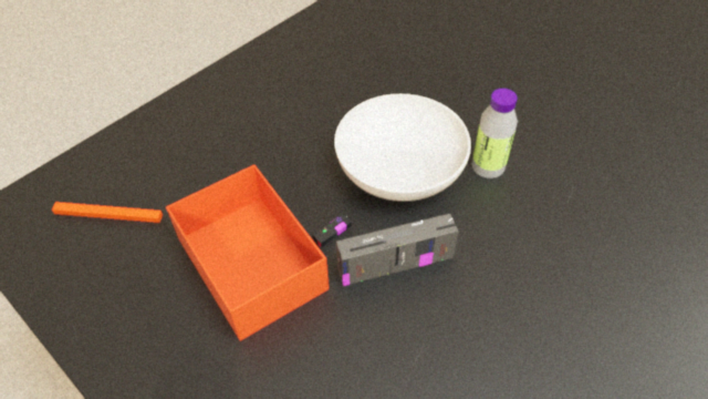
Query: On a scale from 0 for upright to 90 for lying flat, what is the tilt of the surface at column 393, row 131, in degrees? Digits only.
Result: 55
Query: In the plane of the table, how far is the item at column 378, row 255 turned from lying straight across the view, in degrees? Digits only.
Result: 16
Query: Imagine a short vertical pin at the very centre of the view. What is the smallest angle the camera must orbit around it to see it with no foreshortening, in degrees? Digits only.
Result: 51
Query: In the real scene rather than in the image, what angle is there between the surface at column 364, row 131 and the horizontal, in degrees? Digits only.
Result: 45
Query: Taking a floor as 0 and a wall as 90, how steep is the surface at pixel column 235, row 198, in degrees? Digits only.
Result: 90
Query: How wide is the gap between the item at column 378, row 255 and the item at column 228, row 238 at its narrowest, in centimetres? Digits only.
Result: 2
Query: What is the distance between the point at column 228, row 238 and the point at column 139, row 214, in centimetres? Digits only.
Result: 12
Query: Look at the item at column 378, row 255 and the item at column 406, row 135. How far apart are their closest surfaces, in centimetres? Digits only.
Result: 4
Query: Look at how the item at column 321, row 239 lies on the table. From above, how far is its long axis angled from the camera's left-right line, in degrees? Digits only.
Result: 41
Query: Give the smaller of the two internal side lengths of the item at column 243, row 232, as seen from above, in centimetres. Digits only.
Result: 11
